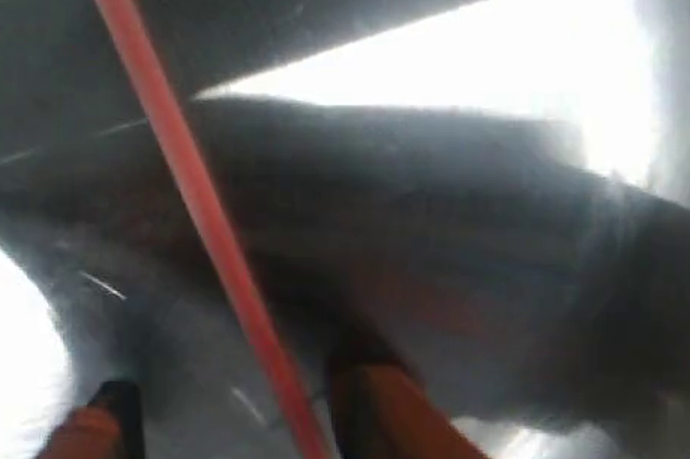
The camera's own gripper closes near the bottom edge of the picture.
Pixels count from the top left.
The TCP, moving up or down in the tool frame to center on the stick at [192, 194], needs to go 1.6 inches up.
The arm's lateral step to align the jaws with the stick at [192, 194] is 0.3 inches to the left.
